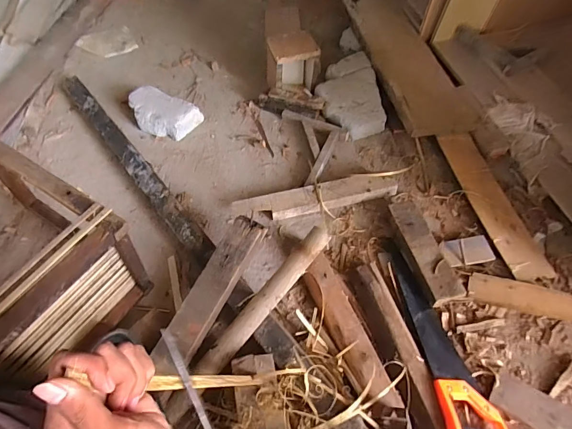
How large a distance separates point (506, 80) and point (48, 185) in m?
1.17

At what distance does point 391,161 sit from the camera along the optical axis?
1.01 meters

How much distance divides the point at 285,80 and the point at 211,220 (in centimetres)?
51.3

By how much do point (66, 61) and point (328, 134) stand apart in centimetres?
96.0

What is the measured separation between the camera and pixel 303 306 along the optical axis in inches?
31.29

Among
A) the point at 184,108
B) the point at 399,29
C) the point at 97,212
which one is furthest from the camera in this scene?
the point at 399,29

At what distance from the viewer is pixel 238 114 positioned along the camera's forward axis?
1.11m

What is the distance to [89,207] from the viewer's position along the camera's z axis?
0.58 meters

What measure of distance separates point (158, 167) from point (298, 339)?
59.8 cm

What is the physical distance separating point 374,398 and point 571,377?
395 millimetres

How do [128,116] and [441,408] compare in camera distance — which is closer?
[441,408]

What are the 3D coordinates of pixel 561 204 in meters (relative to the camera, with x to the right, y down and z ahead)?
(0.626, -0.023, 0.901)

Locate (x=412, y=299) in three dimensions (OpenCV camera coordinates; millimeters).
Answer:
(260, 177, 790)

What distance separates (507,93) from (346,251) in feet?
2.17

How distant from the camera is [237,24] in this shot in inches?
54.52

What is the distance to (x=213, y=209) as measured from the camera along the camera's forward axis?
3.055ft

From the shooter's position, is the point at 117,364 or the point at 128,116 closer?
the point at 117,364

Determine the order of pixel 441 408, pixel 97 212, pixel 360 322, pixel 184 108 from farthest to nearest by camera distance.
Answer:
pixel 184 108 > pixel 360 322 > pixel 441 408 > pixel 97 212

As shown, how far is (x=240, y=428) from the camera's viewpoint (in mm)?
594

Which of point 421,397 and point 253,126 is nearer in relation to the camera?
point 421,397

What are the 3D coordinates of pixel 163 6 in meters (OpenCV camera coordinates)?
(-0.493, -0.836, 1.445)

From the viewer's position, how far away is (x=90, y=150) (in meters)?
1.02

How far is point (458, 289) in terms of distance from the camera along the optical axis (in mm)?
776
